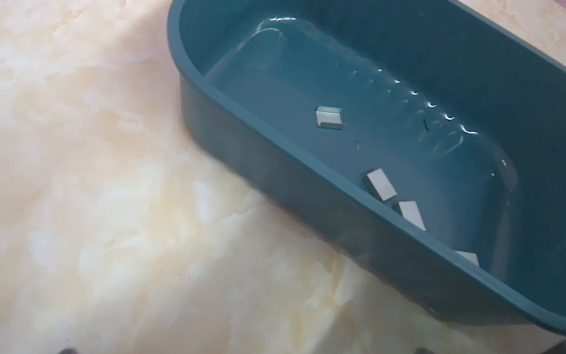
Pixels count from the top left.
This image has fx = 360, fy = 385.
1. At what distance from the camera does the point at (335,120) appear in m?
0.249 m.
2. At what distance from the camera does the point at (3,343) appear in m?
0.141 m.
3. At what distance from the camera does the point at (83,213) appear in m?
0.174 m.
